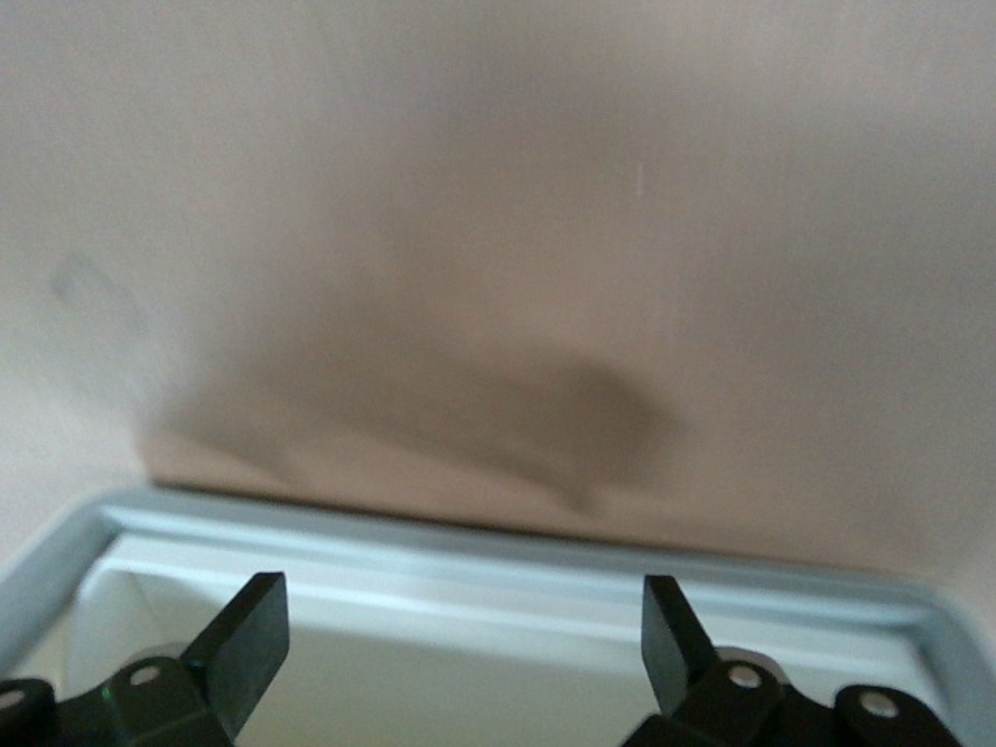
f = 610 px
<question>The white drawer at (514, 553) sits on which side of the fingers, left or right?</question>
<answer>Right.</answer>
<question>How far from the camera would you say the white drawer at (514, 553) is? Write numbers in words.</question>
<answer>Nineteen centimetres.</answer>
